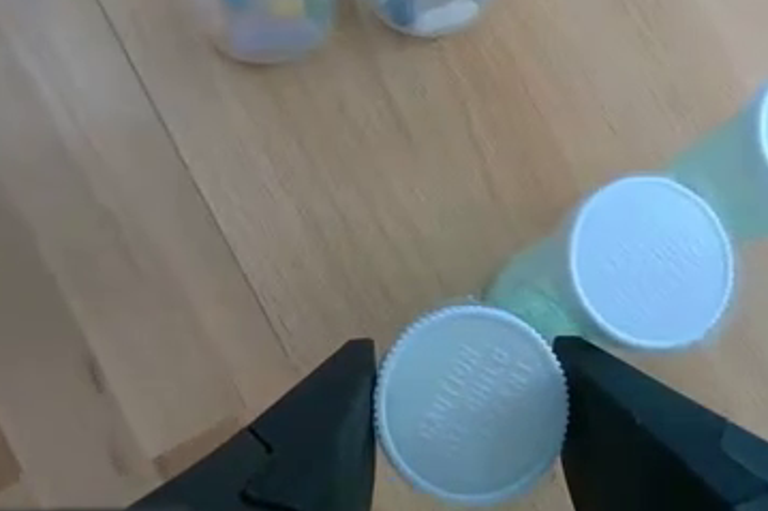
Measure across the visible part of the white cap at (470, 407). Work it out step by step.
Real size ~ 2.6 cm
Edge pixels: (470, 306), (470, 505)
Size in pixels = 505 - 306 = 199 px
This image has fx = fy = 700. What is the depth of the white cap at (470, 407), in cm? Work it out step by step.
Depth = focal length * real size / size in pixels = 700 * 2.6 / 199 = 9.1 cm
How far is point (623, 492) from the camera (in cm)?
7.8
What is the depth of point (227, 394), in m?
0.289
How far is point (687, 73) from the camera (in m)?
0.179
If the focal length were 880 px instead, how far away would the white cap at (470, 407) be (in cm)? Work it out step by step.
Depth = focal length * real size / size in pixels = 880 * 2.6 / 199 = 11.5 cm
